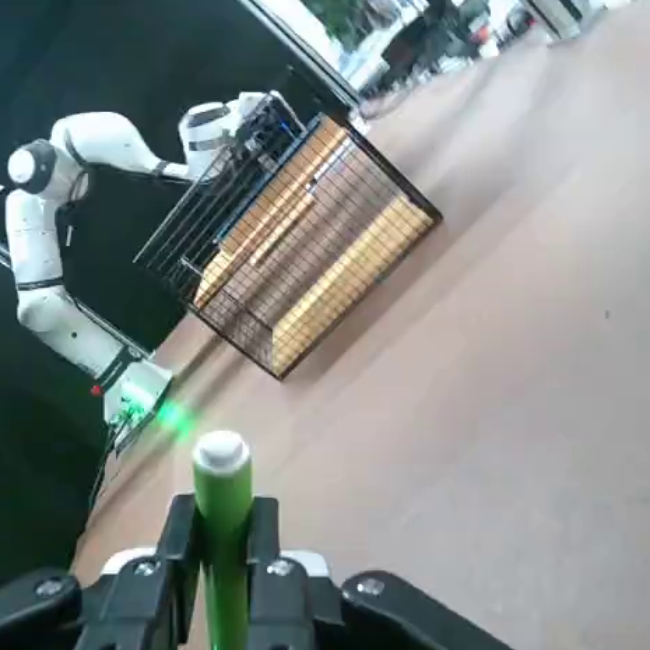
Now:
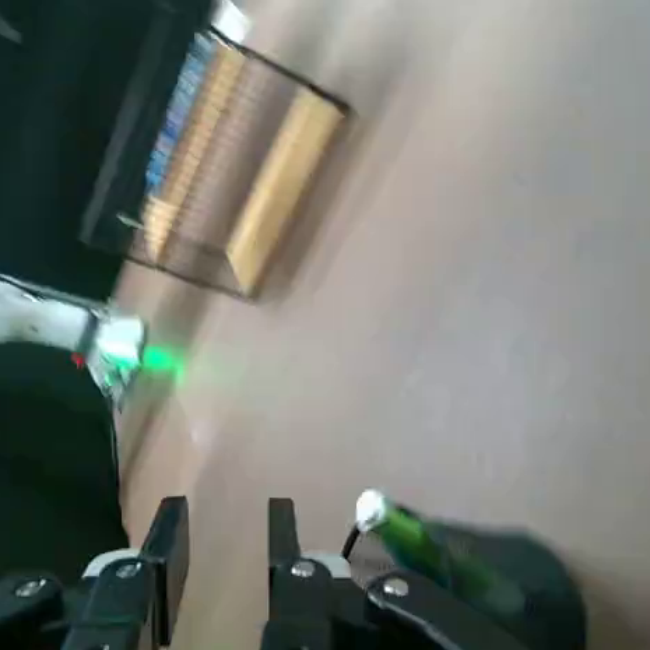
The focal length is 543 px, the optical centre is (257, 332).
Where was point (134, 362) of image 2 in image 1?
[148, 410]
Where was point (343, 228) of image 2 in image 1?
[397, 328]
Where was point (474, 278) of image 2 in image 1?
[526, 408]
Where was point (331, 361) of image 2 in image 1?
[341, 459]
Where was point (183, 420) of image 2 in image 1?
[171, 480]
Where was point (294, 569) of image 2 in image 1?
on the gripper
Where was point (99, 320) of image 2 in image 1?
[133, 360]
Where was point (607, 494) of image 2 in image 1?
out of view
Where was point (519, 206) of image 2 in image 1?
[600, 342]
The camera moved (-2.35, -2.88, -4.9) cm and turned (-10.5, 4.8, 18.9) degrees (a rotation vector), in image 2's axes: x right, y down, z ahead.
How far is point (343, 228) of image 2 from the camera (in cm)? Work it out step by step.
Same point in image 1: (397, 328)
Lens distortion: small
With the camera's turn undone = (397, 328) rotated by (10.5, -4.8, -18.9) degrees = (328, 191)
Disparity in y = 191 - 228 = -37 px
Pixels from centre = 191 - 332 = -141 px
Depth = (focal length * move down - pixels from centre * move ahead) / disparity = (543 * (-2.88) - (-141) * (-4.9)) / (-37) = (-1563.84 - 690.9) / (-37) = -2254.74 / (-37) = 60.9 cm
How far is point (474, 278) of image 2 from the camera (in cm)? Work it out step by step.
Same point in image 1: (526, 408)
Lens distortion: small
With the camera's turn undone = (526, 408) rotated by (10.5, -4.8, -18.9) degrees = (467, 228)
Disparity in y = 228 - 278 = -50 px
Pixels from centre = 228 - 332 = -104 px
Depth = (focal length * move down - pixels from centre * move ahead) / disparity = (543 * (-2.88) - (-104) * (-4.9)) / (-50) = (-1563.84 - 509.6) / (-50) = -2073.44 / (-50) = 41.5 cm
